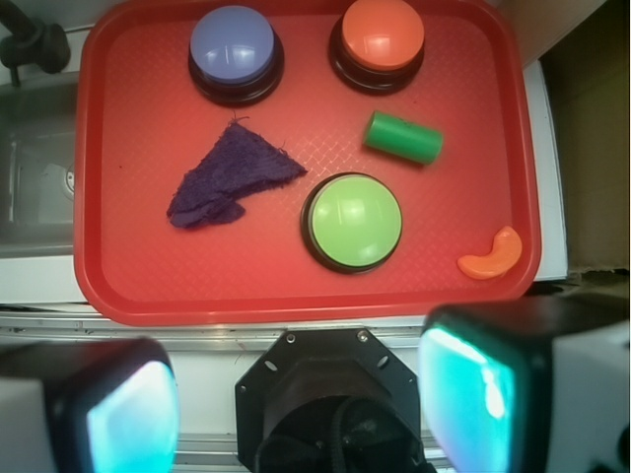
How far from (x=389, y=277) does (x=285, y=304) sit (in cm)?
9.4

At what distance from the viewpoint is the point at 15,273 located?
0.283 metres

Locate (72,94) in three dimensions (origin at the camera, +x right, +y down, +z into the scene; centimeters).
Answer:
(-21.6, -14.0, 29.1)

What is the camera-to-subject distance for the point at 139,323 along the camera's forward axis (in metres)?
0.268

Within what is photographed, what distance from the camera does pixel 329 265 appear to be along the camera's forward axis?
10.87 inches

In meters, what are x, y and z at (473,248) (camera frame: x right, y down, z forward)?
(0.157, 0.007, 0.289)

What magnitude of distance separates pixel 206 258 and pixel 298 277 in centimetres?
8.1

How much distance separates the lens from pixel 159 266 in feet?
0.922

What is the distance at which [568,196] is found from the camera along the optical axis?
0.305 metres

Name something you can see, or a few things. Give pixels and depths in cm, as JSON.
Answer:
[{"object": "cloth", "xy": [231, 177], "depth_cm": 27.6}]

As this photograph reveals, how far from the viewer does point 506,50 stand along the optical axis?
0.954ft

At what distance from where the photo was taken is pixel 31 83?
11.47 inches

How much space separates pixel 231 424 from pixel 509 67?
41.6cm

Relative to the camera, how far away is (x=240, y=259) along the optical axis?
0.282m

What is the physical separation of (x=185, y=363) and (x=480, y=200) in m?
0.302
